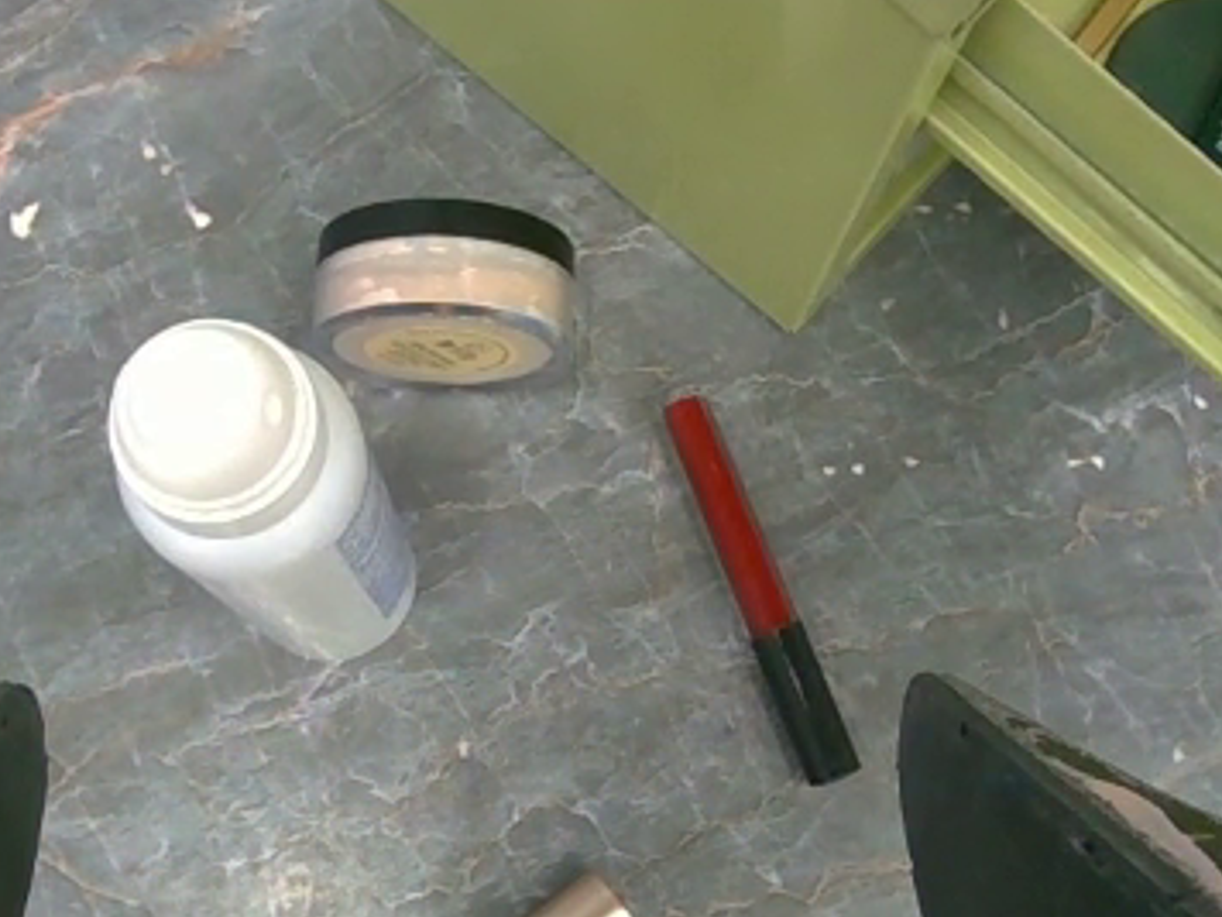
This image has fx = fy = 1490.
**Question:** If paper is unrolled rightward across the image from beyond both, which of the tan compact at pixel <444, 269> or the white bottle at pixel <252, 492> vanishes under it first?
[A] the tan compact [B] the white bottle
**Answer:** B

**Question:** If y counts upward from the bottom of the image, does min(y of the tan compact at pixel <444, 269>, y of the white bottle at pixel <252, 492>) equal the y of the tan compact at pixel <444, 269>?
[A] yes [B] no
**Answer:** B

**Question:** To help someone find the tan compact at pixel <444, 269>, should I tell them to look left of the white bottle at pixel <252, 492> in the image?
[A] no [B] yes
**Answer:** A

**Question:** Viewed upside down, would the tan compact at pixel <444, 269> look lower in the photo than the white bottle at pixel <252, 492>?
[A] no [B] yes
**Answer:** B

